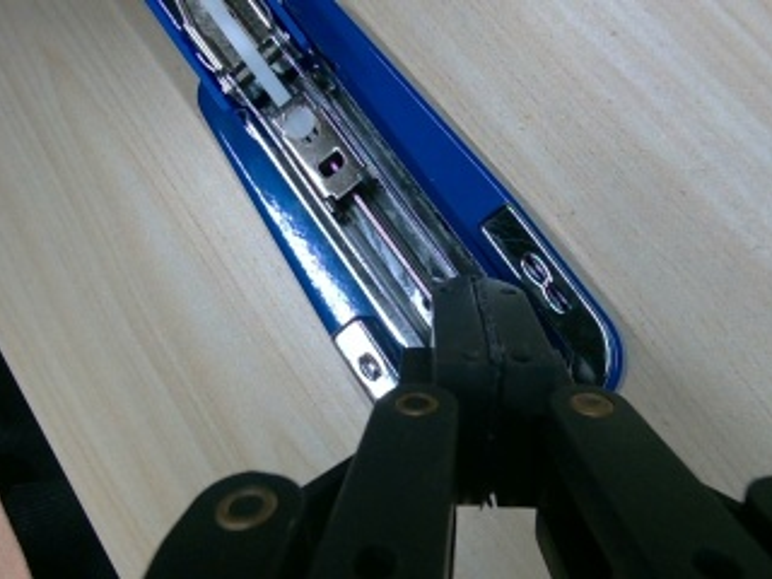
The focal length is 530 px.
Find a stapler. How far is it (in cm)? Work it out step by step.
Position in the image: (392, 218)
Edges: (293, 266), (454, 135)
Size in the image = sqrt((454 - 293)^2 + (266 - 135)^2) = 208 px
Actual size ≈ 5.3 cm
Distance from the camera = focal length * actual size / size in the image = 530 * 5.3 / 208 = 13.5 cm
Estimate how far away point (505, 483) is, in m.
0.078
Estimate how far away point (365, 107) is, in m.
0.137
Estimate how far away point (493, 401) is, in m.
0.076
